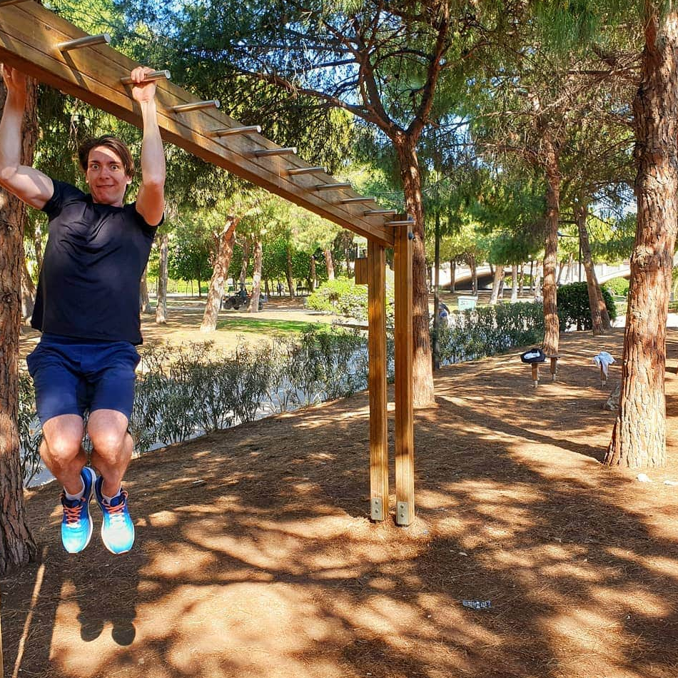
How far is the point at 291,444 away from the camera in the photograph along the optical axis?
27.2 ft

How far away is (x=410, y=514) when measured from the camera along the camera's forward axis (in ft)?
16.8

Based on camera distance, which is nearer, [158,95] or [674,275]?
[158,95]

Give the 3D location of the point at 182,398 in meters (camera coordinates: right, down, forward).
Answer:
(-2.01, 0.76, 9.26)

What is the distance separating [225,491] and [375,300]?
8.13ft

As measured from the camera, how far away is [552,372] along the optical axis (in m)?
12.3

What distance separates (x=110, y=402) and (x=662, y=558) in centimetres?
361

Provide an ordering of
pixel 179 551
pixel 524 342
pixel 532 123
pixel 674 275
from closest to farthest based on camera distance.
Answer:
pixel 179 551 < pixel 532 123 < pixel 524 342 < pixel 674 275

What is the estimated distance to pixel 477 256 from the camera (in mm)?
47025

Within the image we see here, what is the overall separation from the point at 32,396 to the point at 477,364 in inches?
405

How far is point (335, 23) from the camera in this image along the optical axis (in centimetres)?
870

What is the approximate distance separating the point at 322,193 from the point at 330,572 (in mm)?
2300

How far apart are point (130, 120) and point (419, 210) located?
289 inches

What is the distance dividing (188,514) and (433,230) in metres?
16.2

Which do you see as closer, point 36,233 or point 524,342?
point 36,233

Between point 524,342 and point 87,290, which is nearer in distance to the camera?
point 87,290

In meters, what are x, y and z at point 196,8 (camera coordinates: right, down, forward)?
(-1.65, -3.83, 8.31)

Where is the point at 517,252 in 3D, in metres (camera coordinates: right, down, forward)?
(5.19, -2.53, 21.08)

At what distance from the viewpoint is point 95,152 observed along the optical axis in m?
2.77

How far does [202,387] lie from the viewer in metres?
9.58

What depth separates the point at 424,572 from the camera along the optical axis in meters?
4.44

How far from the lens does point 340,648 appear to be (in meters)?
3.54

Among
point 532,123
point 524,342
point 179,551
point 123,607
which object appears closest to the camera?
point 123,607
